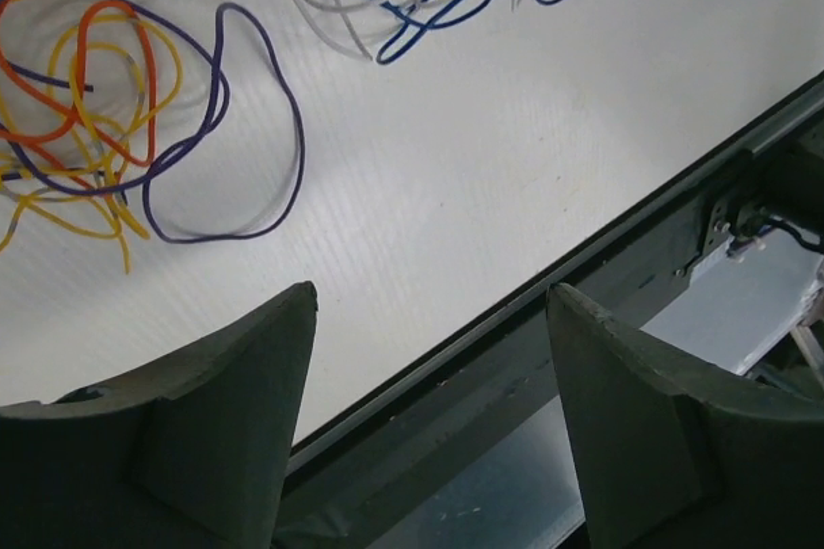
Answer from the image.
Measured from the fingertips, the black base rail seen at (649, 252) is 329 mm away.
